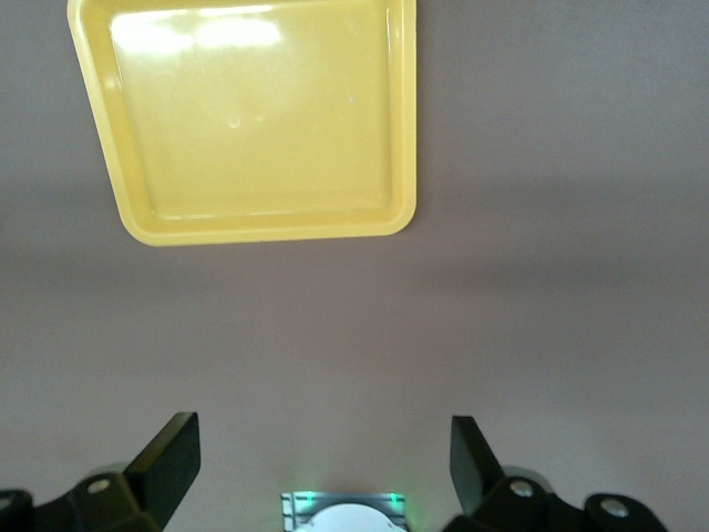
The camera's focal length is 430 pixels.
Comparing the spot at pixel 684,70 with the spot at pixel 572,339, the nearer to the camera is the spot at pixel 684,70.
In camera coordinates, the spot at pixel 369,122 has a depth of 469 mm.
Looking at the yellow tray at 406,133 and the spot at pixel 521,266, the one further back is the spot at pixel 521,266.
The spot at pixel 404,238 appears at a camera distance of 518 mm.
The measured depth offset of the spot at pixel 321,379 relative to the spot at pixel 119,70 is 145 mm.
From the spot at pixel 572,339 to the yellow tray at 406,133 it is 353 mm.
